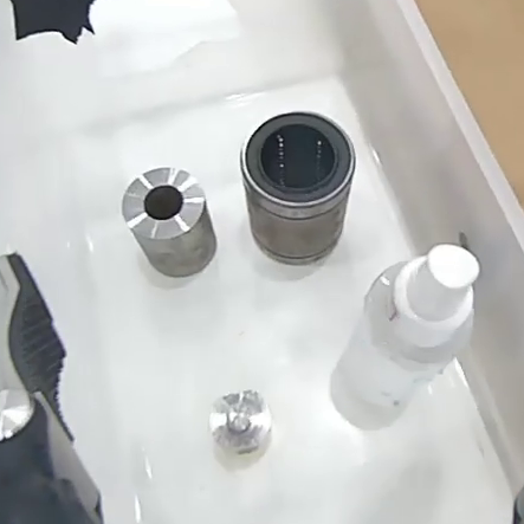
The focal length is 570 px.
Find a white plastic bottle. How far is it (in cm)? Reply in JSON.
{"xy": [415, 314], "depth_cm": 17.9}
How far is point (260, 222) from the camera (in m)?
0.27
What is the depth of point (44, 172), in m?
0.31
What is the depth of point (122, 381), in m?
0.27
